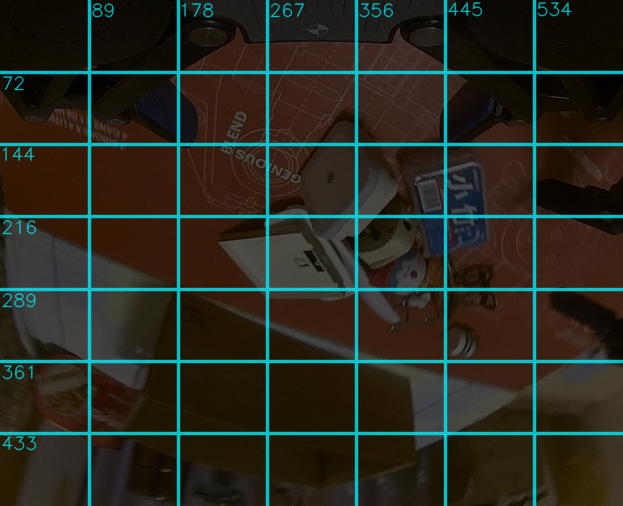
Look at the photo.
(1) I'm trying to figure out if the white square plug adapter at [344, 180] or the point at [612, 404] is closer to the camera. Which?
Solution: white square plug adapter at [344, 180]
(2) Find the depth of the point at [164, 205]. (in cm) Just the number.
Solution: 31.2
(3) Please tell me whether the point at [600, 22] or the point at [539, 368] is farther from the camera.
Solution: point at [539, 368]
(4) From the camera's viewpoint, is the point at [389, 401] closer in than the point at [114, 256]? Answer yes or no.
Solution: No
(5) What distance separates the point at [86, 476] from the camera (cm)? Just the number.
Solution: 104.5
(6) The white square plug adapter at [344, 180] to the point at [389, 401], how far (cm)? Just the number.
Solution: 33.1
